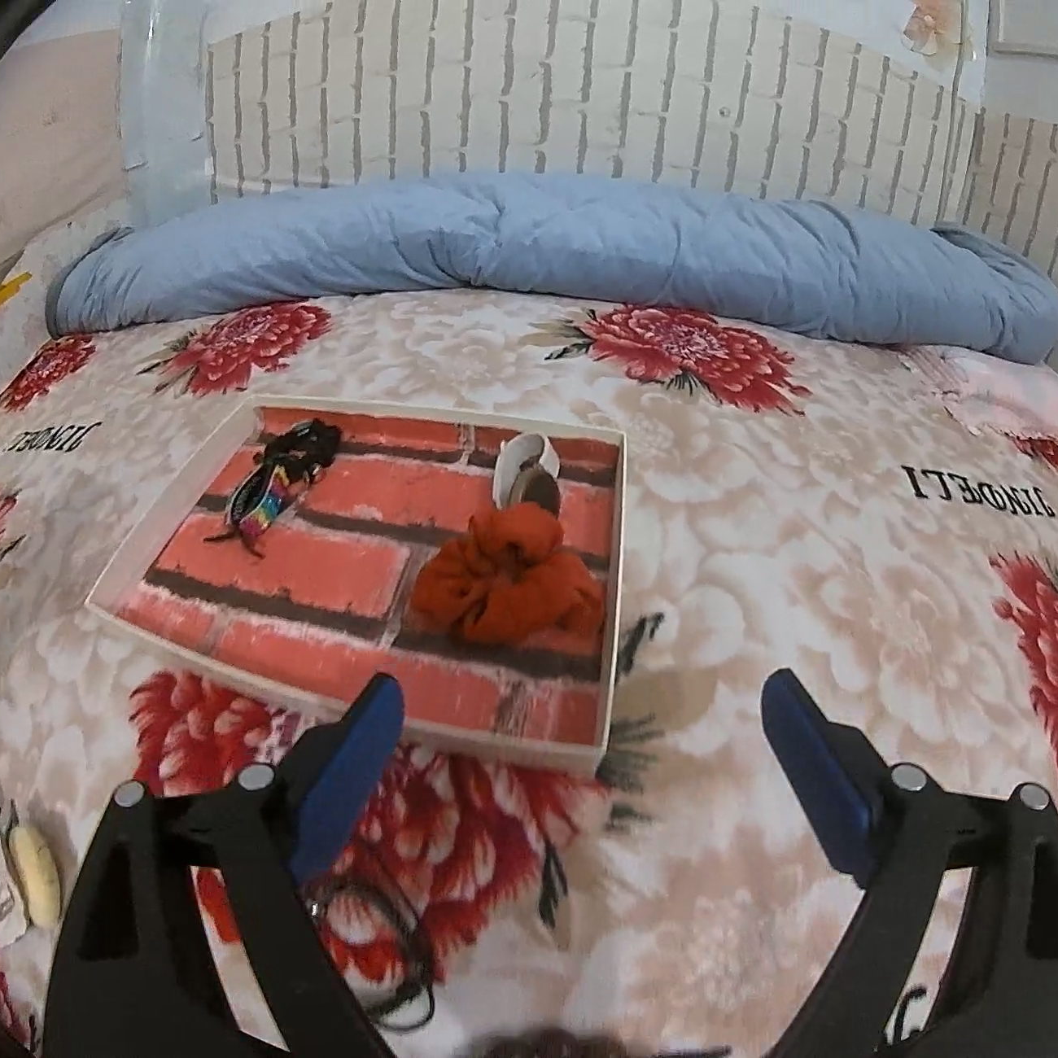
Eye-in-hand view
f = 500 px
Q1. Looking at the orange scrunchie at (495, 585), how wide is it?
A. 44.6 centimeters
B. 20.3 centimeters
C. 9.2 centimeters
D. 98.1 centimeters
A1. C.

Q2. distance from camera to the orange scrunchie at (495, 585)?
A. 14.2 centimeters
B. 25.7 centimeters
A2. B.

